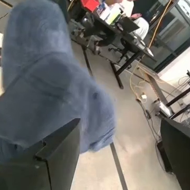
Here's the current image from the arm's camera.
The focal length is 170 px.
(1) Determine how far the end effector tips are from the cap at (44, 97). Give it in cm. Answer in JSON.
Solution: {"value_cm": 11.4}
